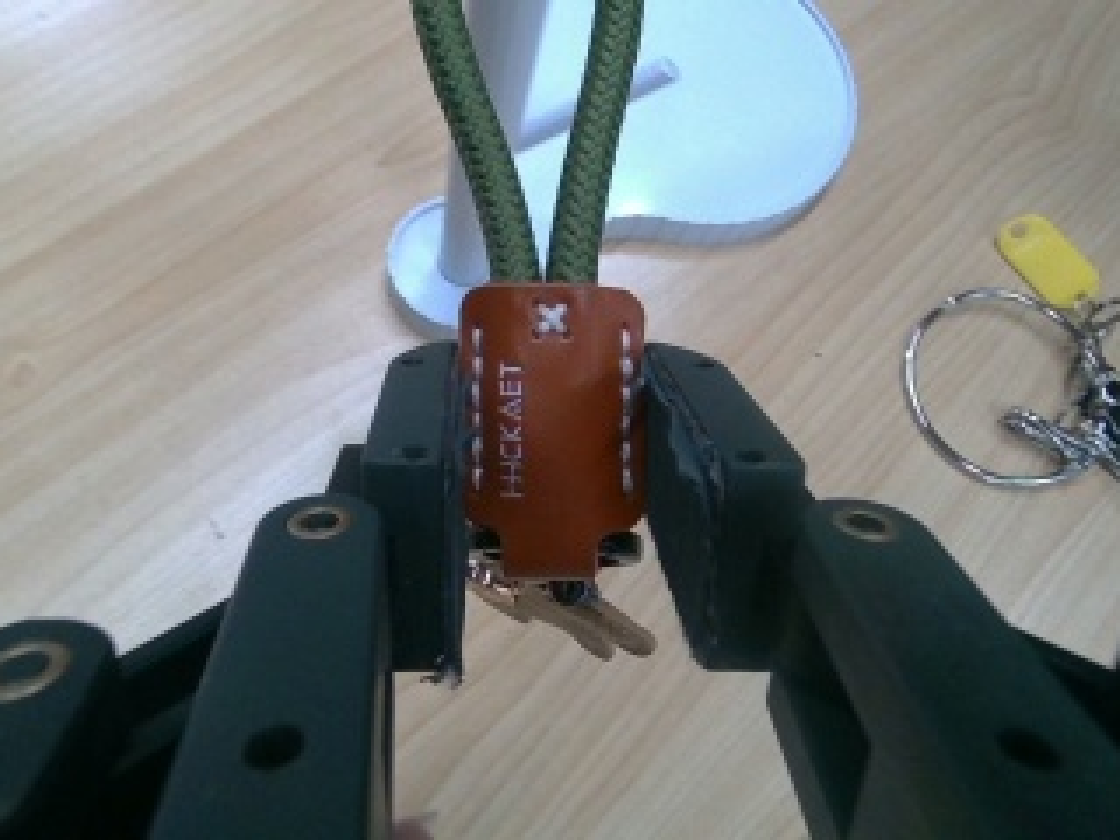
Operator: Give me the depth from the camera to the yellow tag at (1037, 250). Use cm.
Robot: From the lens, the yellow tag at (1037, 250) is about 33.7 cm away.
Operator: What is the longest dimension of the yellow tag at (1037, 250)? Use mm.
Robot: The object referred to as the yellow tag at (1037, 250) is roughly 47 mm long.
